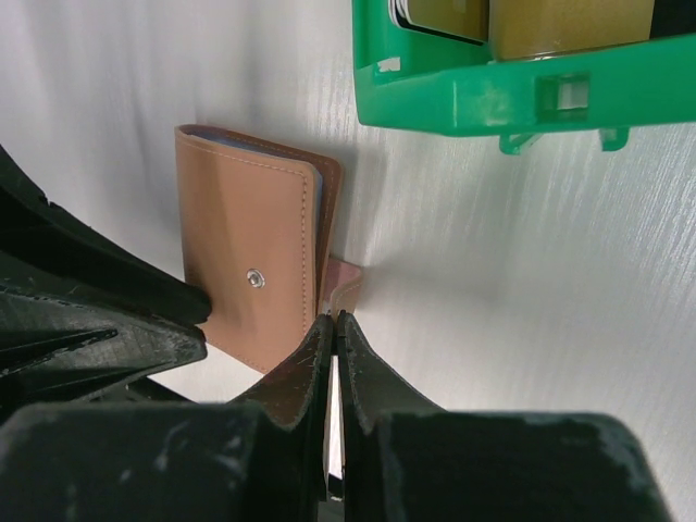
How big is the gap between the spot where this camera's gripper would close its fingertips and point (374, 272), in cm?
3.4

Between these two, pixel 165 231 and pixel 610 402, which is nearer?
pixel 610 402

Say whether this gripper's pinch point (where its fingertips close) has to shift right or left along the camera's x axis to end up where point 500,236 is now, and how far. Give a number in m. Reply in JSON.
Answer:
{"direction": "right", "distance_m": 0.056}

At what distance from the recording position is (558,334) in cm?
14.7

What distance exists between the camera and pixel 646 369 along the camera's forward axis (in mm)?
137

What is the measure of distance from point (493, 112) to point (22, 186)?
0.18 meters

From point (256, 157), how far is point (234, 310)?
73 millimetres

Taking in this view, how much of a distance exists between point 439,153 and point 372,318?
74 millimetres

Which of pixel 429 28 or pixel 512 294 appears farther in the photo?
pixel 512 294

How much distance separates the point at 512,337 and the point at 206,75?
165mm

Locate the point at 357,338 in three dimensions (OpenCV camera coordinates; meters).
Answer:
(0.003, 0.020, 0.117)

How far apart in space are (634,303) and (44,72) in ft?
0.99

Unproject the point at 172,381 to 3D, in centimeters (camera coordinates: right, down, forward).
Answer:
(-11.4, 7.6, 27.6)

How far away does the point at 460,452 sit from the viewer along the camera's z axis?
0.03 metres

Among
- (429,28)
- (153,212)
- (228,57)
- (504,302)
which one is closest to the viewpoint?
(429,28)

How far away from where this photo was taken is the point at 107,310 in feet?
0.51

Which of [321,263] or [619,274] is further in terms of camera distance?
[321,263]

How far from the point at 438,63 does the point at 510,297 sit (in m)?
0.08

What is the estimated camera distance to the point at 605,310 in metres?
0.14

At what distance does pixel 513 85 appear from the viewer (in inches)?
2.46

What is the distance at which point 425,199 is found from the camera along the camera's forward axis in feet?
0.51

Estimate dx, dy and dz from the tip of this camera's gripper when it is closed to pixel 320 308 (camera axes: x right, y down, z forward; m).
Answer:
(-0.008, -0.002, 0.026)

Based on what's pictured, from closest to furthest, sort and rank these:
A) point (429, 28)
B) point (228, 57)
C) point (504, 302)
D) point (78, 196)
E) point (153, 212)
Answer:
1. point (429, 28)
2. point (504, 302)
3. point (228, 57)
4. point (153, 212)
5. point (78, 196)

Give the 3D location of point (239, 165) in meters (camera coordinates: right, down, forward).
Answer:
(-0.041, -0.037, 0.160)

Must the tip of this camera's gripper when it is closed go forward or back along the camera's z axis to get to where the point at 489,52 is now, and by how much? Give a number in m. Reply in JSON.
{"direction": "back", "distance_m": 0.023}

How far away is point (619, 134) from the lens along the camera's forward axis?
6.1 centimetres

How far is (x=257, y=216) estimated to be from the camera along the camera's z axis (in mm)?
165
